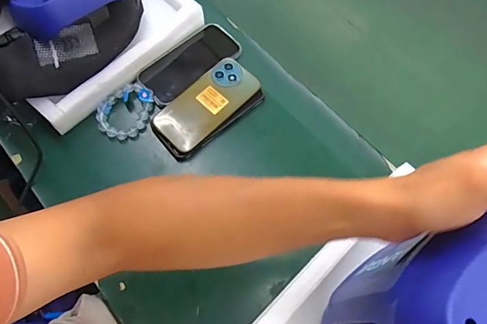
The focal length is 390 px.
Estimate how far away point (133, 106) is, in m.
0.543
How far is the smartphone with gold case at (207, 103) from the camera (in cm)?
55.4
